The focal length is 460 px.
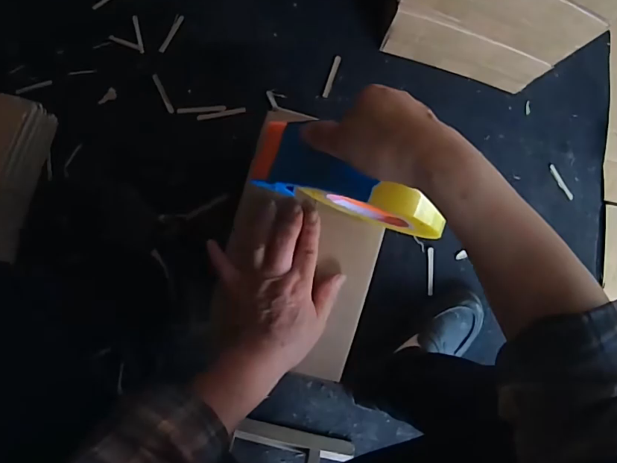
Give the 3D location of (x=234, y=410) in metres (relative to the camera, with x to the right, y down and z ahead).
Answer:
(-0.062, 0.152, 0.368)

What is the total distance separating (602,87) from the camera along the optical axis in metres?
0.721

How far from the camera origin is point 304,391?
688mm

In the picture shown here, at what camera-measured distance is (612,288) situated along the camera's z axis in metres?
0.733

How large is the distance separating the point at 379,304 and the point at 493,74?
404 millimetres

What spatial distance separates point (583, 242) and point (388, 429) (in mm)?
473

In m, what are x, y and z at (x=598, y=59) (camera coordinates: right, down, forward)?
(0.560, -0.326, 0.712)

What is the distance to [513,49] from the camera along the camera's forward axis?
22.78 inches

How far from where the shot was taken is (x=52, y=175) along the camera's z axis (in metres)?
0.665

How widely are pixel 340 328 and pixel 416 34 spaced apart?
43.1 cm

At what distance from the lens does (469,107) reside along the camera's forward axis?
2.326ft

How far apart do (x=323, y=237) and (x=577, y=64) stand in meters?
0.641

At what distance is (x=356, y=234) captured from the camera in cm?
45.0

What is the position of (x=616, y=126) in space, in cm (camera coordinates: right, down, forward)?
(60.7, -20.5, 74.4)

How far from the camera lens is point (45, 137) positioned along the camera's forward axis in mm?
620

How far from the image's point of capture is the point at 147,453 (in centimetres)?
29.9
